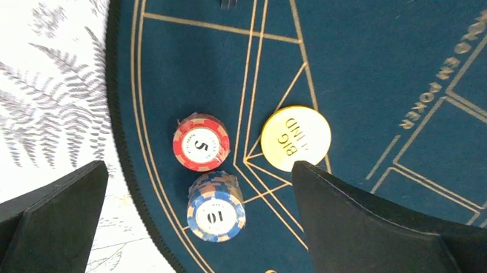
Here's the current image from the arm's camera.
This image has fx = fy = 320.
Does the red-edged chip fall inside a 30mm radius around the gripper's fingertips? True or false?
False
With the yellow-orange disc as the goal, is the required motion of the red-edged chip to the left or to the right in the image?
Right
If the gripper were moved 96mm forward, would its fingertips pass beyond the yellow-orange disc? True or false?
True
